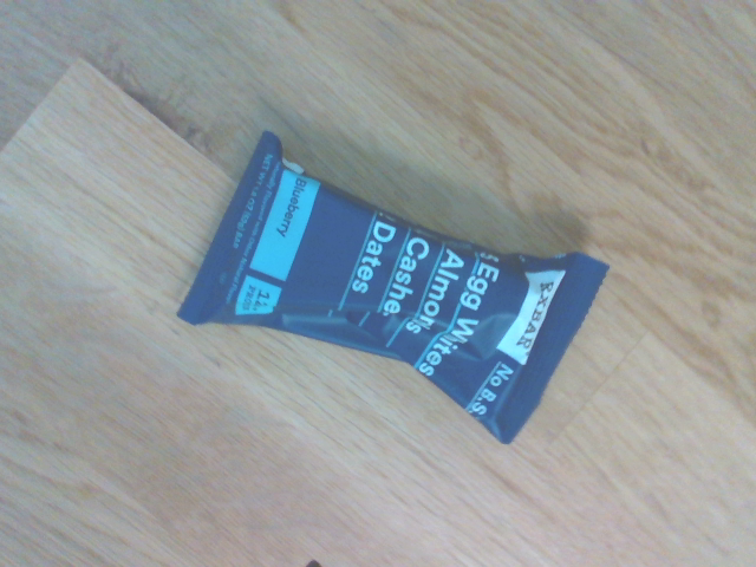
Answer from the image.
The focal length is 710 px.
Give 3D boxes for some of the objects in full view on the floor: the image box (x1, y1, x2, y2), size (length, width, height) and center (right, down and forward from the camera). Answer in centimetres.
1. blue protein bar: [178, 132, 608, 443]; [11.5, 6.0, 2.5]; [0.6, 0.2, 22.2] cm

